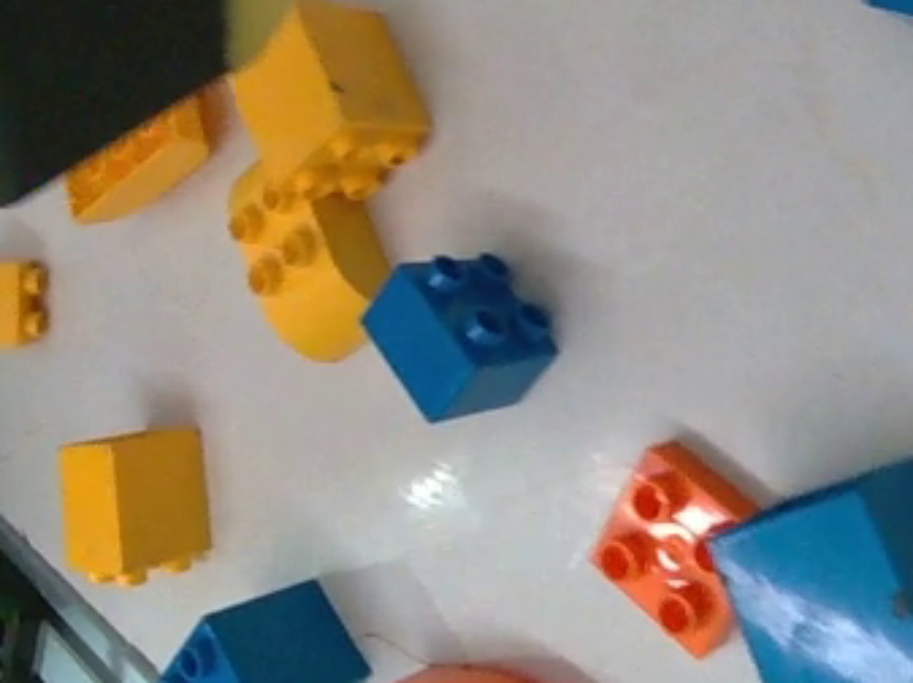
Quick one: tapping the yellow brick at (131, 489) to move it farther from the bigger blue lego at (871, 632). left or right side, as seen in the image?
right
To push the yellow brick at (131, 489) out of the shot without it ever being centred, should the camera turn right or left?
right
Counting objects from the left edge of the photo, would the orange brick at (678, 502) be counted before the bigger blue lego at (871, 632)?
yes
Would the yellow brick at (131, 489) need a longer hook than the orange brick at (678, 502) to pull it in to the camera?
yes
